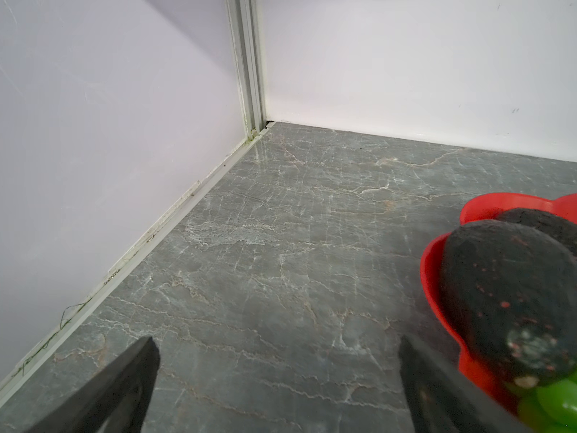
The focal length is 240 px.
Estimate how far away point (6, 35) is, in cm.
18.6
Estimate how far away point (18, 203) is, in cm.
21.1
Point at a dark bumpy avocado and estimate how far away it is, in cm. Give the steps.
Pixel: (512, 277)
Edge pixels: (506, 222), (521, 386)
Size in the image = √((521 − 506)² + (386 − 222)²) = 165 px
True size ≈ 7.9 cm
Depth = focal length × true size ÷ size in the image = 240 × 7.9 ÷ 165 = 11.5 cm
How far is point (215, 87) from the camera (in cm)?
39.3
